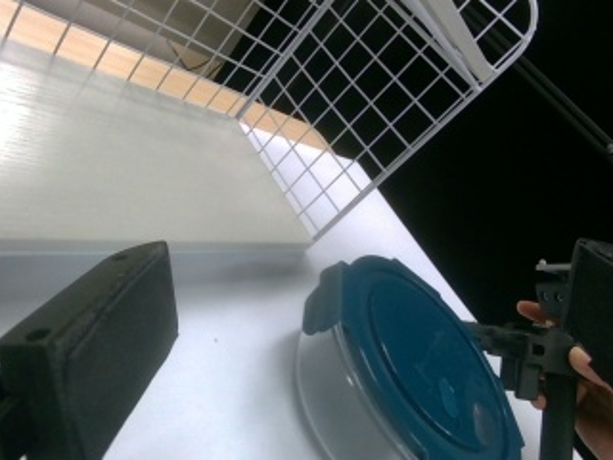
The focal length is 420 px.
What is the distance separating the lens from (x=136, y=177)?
0.252 m

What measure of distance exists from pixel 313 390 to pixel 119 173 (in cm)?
16.4

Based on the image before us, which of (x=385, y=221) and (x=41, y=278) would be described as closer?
(x=41, y=278)

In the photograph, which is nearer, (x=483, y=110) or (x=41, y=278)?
(x=41, y=278)

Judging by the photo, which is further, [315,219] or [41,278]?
[315,219]

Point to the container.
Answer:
(420,353)

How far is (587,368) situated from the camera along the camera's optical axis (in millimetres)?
278

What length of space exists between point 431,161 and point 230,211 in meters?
1.111

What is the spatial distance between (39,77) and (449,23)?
0.757 ft

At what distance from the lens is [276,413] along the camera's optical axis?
22.8 centimetres

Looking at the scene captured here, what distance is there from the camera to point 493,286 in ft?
4.029

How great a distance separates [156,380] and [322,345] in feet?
0.269

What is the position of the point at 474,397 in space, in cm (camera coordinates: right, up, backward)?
(10.9, -10.8, -26.2)

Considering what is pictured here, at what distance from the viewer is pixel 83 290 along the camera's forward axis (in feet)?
0.214

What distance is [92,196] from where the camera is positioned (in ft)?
0.722

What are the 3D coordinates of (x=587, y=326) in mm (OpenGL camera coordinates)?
(60, -21, -85)

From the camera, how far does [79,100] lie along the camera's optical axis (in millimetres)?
260

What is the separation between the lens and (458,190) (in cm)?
125.6
